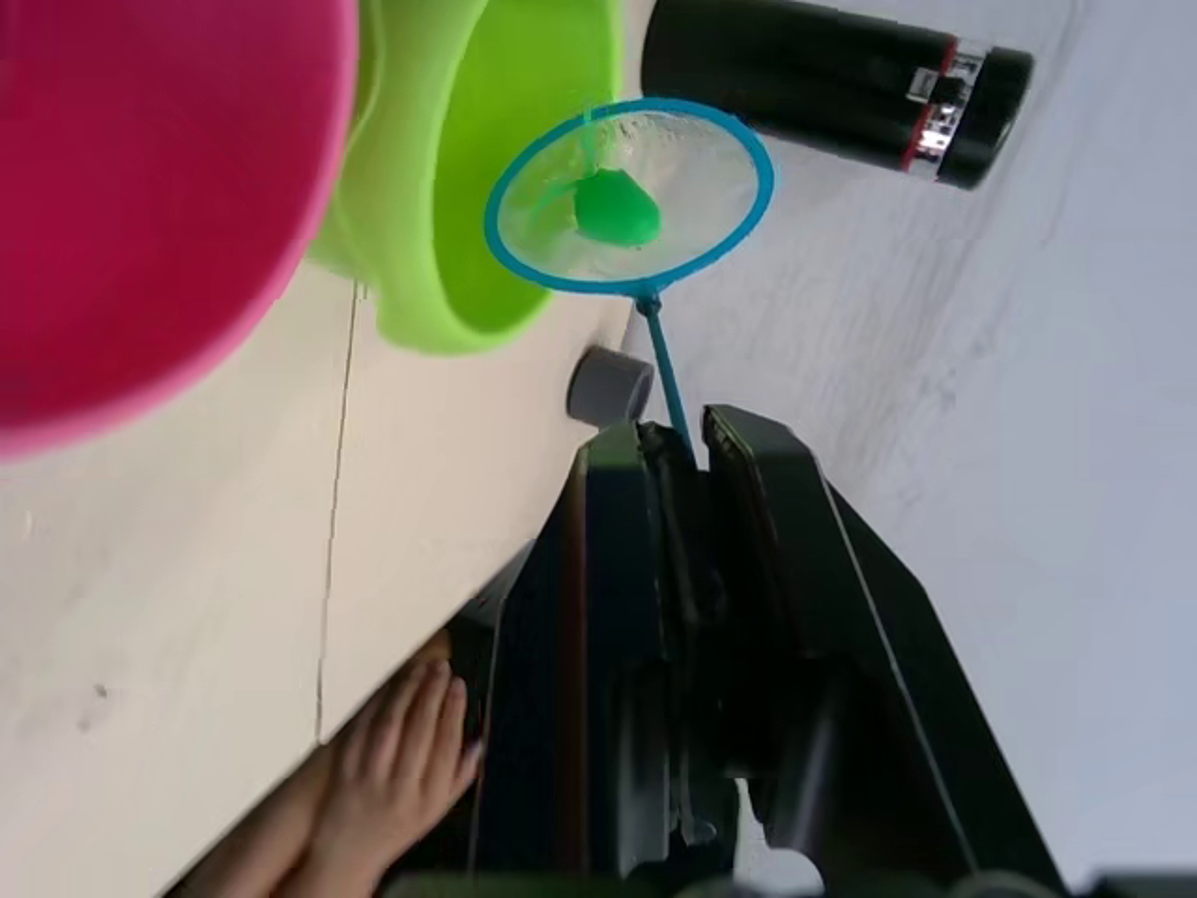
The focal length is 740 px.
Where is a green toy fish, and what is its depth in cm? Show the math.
Location: (616, 208)
Edge pixels: (573, 207), (657, 207)
Size in the image = 657 − 573 = 84 px
Physical size ≈ 2.2 cm
Depth = focal length × physical size / size in the image = 740 × 2.2 / 84 = 19.4 cm
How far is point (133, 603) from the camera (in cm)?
24.4
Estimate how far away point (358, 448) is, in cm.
33.6
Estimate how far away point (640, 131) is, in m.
0.190
